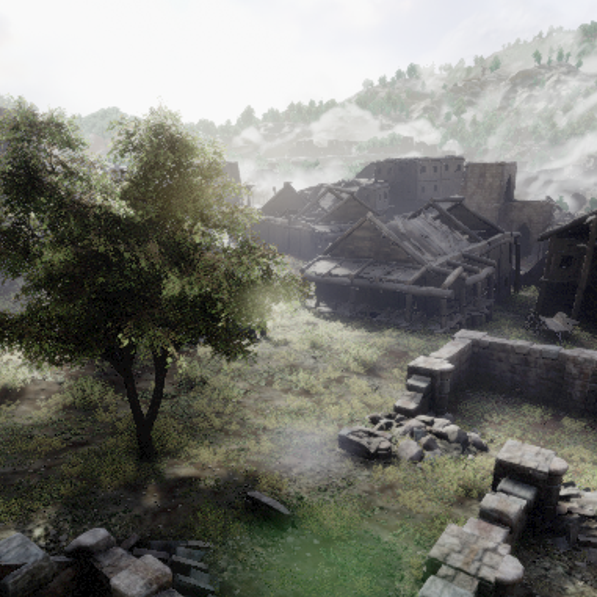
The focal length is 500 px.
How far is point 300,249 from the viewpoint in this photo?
170ft

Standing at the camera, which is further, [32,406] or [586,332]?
[586,332]

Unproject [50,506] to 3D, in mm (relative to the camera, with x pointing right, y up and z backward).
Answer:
(-6298, -5313, -12004)

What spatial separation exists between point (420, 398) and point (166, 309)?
11342 mm

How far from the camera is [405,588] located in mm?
10428

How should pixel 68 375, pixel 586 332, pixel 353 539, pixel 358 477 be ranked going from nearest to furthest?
1. pixel 353 539
2. pixel 358 477
3. pixel 68 375
4. pixel 586 332

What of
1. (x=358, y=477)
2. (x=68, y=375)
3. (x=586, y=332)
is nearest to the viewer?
(x=358, y=477)

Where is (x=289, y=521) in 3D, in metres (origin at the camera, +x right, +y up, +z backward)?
(-0.24, -5.68, -12.08)

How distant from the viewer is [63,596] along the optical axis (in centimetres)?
731

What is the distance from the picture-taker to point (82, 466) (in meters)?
14.0

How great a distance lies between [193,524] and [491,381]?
16403mm

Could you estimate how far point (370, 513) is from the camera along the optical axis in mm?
13122

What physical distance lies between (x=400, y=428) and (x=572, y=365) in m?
8.72

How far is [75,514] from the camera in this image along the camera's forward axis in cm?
1170

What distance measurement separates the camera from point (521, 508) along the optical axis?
11.1 metres

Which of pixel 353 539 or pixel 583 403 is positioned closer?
pixel 353 539

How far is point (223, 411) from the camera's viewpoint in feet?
62.3

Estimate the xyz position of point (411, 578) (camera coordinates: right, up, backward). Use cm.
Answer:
(257, -642, -1073)

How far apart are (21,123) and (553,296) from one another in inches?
1537

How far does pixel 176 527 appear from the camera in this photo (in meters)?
11.7

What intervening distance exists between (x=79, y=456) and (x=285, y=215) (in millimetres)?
44090

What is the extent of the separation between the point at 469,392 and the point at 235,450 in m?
12.1

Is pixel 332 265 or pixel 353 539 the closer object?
pixel 353 539
